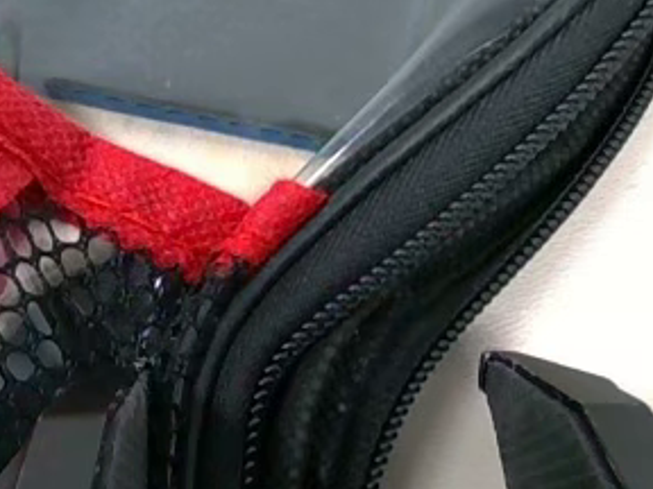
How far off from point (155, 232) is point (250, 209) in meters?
0.011

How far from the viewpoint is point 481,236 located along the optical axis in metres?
0.097

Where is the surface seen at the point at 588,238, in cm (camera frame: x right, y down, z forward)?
(3.3, 0.0, 11.9)

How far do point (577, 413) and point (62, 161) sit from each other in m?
0.059

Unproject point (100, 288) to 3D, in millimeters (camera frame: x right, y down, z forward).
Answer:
(-24, 5, 94)

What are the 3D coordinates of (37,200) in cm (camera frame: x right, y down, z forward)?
(-3.2, -0.5, 9.6)

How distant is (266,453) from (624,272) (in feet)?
0.182

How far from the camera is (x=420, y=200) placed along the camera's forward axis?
0.095m

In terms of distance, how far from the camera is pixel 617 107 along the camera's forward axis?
4.39 inches

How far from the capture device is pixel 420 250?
94mm

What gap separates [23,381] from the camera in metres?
0.087

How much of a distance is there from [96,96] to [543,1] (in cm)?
5.4

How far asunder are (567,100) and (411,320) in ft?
0.096

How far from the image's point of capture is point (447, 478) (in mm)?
99

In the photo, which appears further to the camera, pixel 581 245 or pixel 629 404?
pixel 581 245

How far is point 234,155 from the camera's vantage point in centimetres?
10.8

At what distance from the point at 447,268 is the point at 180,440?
0.110ft

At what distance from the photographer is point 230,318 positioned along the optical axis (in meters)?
0.091

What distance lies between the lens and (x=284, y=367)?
9.0 centimetres

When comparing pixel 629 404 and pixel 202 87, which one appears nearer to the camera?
pixel 629 404
